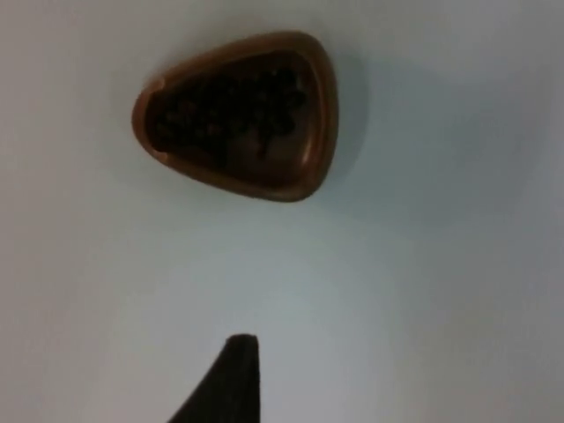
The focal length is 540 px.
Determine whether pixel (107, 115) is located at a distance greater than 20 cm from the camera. yes
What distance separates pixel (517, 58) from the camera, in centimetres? 25.8 cm.
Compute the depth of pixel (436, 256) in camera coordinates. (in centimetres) 27.6 cm or so.
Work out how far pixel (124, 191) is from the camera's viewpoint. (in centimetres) About 27.5 cm.
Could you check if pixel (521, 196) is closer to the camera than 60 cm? yes
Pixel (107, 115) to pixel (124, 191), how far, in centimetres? Roughly 3.9 cm.
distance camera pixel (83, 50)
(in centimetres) I'd say 26.3 cm.
